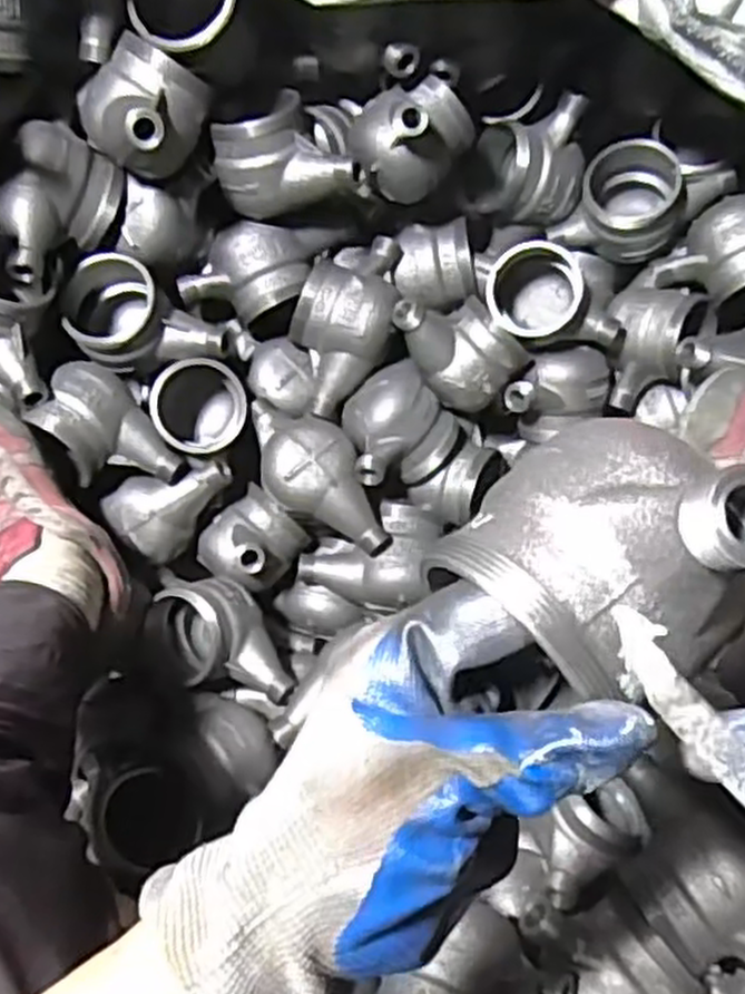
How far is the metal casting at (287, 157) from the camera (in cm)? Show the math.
Endpoints: (236, 212), (349, 158)
Real size ≈ 10.0 cm
Apparent size = √((349 - 236)² + (212 - 158)²) = 125 px
Focal length ≈ 890 px
Depth = focal length · real size / apparent size = 890 · 10.0 / 125 = 71.2 cm
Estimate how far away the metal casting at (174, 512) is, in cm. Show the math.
Endpoints: (122, 543), (221, 461)
Real size ≈ 11.0 cm
Apparent size = √((221 - 122)² + (543 - 461)²) = 129 px
Depth = focal length · real size / apparent size = 890 · 11.0 / 129 = 75.9 cm
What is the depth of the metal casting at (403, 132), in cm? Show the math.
Endpoints: (365, 182), (465, 106)
Real size ≈ 9.8 cm
Apparent size = √((465 - 365)² + (182 - 106)²) = 126 px
Depth = focal length · real size / apparent size = 890 · 9.8 / 126 = 69.2 cm
